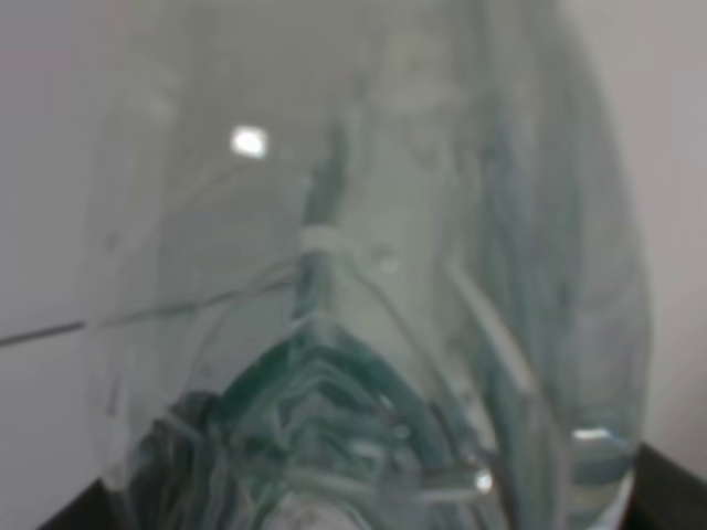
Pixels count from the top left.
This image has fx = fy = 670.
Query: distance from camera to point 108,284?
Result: 0.240m or so.
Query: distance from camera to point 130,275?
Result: 0.240m or so.
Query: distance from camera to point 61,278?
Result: 0.241m or so.
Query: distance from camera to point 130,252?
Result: 0.241m or so.
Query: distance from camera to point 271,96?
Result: 0.239m or so.
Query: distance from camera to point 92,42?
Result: 0.218m or so.
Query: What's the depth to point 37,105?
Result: Roughly 0.220m.
